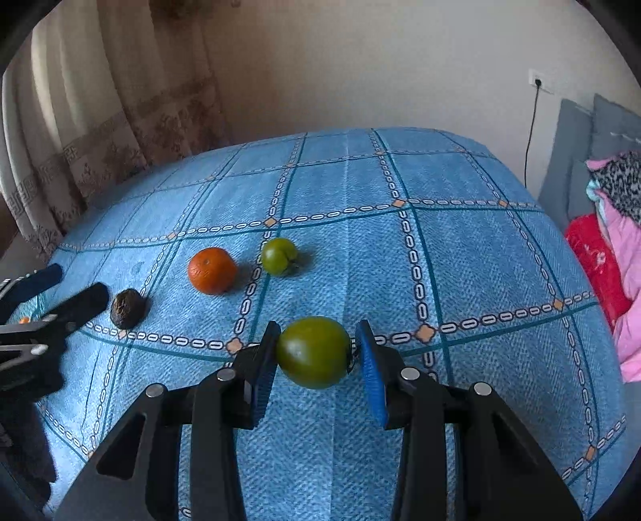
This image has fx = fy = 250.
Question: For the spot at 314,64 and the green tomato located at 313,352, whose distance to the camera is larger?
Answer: spot at 314,64

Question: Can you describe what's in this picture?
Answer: A wrist-camera view of black gripper fingers around a large green fruit on a blue patterned cloth, with a smaller green fruit, an orange one and a dark wrinkled one nearby, a curtain at the left and a pile of fabrics at the right.

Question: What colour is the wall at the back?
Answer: The back wall is a pale cream or beige.

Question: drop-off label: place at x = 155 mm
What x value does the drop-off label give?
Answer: The label gives x as 155 mm.

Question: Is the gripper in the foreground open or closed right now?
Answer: It's open, with a gap between the two fingers.

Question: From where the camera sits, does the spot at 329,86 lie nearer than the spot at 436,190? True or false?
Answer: False

